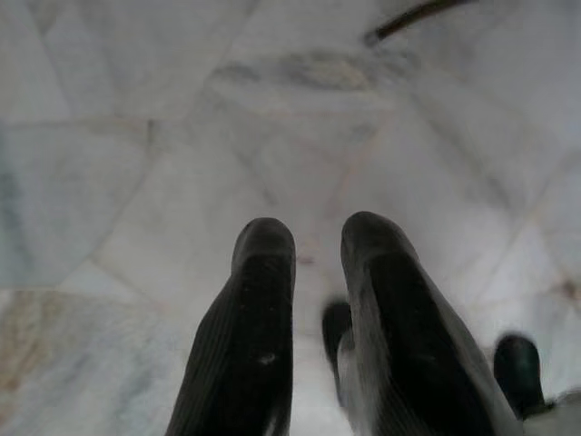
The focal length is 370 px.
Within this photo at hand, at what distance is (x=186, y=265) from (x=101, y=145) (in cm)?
31.1

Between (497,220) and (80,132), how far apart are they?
84.2 centimetres

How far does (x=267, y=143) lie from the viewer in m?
0.686

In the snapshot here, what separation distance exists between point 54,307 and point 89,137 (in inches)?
13.44

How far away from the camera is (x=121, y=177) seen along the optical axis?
70.8 centimetres

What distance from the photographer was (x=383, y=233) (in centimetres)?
8.2

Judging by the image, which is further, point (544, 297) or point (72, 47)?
point (72, 47)

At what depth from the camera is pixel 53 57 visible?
825 mm

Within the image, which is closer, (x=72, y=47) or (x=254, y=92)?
(x=254, y=92)

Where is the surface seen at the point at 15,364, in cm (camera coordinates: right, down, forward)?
(-50.1, 27.0, 66.7)

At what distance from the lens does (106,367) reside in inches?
25.93

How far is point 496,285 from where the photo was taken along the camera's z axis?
64.6cm

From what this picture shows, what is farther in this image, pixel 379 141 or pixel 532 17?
pixel 532 17

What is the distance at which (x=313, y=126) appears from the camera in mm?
686

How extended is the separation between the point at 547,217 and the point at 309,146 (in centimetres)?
45.0

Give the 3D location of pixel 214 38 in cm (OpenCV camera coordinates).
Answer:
(-15.8, -36.8, 75.6)

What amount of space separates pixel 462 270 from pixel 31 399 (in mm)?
807

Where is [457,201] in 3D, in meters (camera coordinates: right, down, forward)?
(0.303, -0.028, 0.664)

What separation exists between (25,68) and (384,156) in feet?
2.682

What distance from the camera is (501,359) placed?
63.1 cm

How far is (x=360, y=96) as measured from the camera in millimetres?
690
